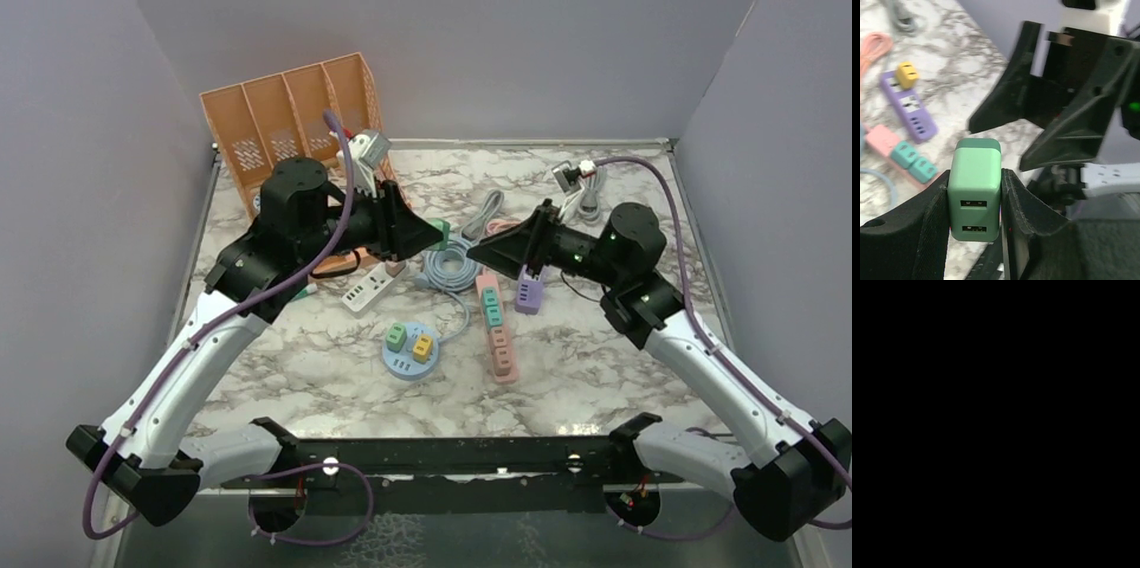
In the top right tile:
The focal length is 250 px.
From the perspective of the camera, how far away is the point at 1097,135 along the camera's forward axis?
21.6cm

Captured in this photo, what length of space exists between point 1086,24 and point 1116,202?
29.71 inches

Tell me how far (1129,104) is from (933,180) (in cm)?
33.4

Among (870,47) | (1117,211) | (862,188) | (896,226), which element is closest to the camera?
(896,226)

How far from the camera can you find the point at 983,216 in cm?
12.1

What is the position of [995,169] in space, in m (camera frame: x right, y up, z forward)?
(-0.003, -0.015, 0.126)

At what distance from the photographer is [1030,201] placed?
0.10 m

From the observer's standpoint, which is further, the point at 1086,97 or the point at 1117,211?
the point at 1117,211

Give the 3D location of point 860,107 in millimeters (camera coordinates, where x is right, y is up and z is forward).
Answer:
(-273, 64, 482)

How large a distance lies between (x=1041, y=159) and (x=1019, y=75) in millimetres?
94

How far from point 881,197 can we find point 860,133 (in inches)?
4.76

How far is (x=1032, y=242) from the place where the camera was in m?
0.05

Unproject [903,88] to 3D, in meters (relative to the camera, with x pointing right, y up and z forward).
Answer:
(-0.199, 0.106, 0.513)

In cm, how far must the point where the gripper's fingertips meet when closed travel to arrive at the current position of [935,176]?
33.4

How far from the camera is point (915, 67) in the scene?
58.9 centimetres

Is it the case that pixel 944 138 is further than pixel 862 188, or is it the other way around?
pixel 944 138

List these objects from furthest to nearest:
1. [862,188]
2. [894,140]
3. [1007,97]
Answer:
[894,140] > [862,188] > [1007,97]

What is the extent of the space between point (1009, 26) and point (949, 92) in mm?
316

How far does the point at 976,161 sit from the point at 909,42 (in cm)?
57.6

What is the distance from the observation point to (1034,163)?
195 mm

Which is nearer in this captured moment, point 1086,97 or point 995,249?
point 1086,97

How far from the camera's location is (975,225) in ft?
0.40

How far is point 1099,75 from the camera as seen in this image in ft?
0.65

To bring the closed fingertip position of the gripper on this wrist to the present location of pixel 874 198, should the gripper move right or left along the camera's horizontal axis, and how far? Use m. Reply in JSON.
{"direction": "left", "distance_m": 0.210}

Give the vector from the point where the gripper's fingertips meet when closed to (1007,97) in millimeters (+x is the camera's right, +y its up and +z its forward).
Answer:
(20, 62, 101)

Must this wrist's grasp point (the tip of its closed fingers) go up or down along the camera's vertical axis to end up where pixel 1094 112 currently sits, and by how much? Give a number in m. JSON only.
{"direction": "up", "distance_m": 0.043}

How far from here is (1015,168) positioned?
0.65 m
